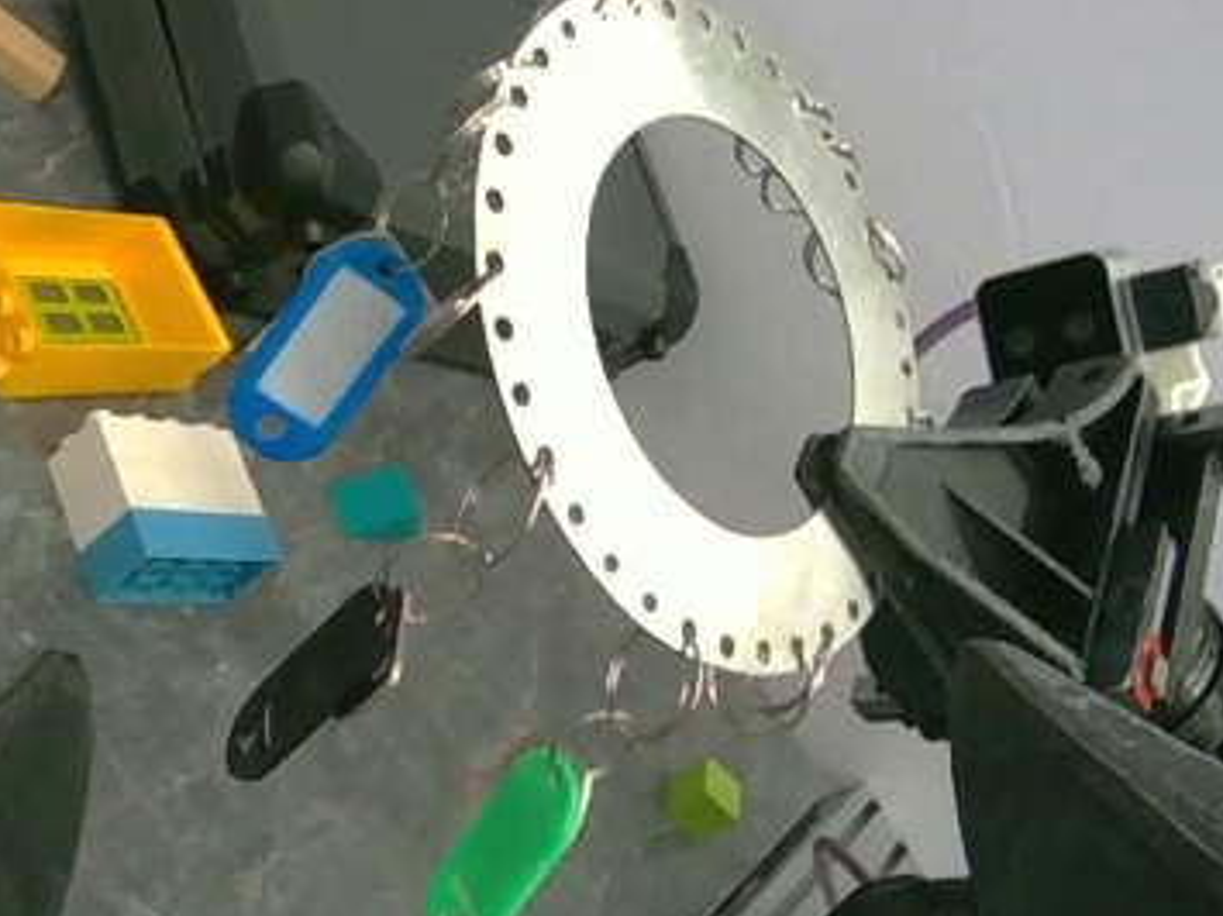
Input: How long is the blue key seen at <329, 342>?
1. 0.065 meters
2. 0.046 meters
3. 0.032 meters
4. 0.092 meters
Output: 2.
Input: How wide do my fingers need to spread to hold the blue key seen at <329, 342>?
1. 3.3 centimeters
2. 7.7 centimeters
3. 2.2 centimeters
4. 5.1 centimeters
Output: 3.
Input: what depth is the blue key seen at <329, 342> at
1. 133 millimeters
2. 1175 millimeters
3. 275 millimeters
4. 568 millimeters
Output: 3.
